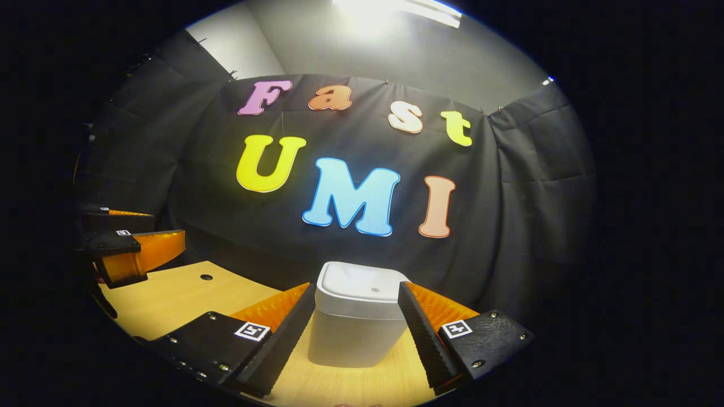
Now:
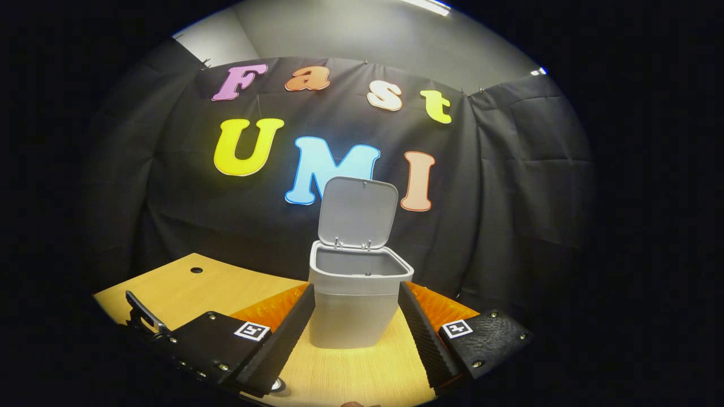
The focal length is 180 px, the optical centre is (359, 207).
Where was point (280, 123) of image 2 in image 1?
[303, 142]
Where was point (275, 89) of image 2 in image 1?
[298, 106]
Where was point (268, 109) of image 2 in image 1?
[291, 128]
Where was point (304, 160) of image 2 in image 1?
[323, 181]
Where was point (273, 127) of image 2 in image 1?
[295, 146]
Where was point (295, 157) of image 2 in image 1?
[315, 178]
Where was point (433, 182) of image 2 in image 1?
[453, 208]
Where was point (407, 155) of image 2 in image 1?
[427, 179]
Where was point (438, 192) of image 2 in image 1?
[457, 218]
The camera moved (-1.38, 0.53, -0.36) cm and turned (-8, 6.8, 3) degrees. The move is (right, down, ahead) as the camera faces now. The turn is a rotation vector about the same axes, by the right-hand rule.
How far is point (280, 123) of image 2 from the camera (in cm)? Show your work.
Same point in image 1: (303, 142)
Lens distortion: too large to triangulate
Estimated depth ≈ 64.4 cm
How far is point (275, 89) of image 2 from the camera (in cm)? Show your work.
Same point in image 1: (298, 106)
Lens distortion: too large to triangulate
Estimated depth ≈ 62.2 cm
